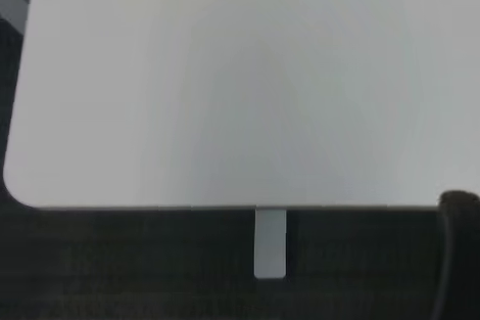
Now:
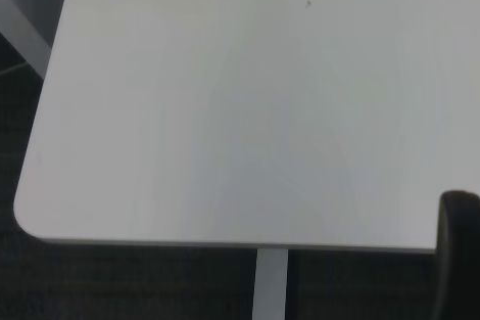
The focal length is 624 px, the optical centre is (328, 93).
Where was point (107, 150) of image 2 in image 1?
[94, 116]
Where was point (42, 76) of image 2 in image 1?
[20, 31]
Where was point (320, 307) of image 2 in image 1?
[319, 248]
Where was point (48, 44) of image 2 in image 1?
[24, 0]
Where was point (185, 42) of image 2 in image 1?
out of view
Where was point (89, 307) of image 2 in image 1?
[92, 255]
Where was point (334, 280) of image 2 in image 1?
[332, 222]
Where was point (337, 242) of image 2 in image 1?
[333, 202]
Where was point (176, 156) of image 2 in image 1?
[165, 120]
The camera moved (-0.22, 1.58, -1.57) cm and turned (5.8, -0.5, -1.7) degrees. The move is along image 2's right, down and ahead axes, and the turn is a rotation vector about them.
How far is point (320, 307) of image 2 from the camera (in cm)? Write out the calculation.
Match in image 1: (319, 248)
Lens distortion: small
Without the rotation = (319, 248) rotated by (-5.8, 0.5, 1.7) degrees = (319, 317)
Disparity in y = 317 − 307 = 10 px
Pixels from centre = 317 − 93 = 224 px
Depth = (focal length × move down − pixels from centre × move ahead) / disparity = (624 × 1.58 − 224 × (-1.57)) / 10 = (985.92 − (-351.68)) / 10 = 1337.6 / 10 = 133.8 cm
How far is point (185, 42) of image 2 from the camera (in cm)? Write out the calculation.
Match in image 1: out of view, so can't triangulate
Estimated depth ≈ 56.1 cm
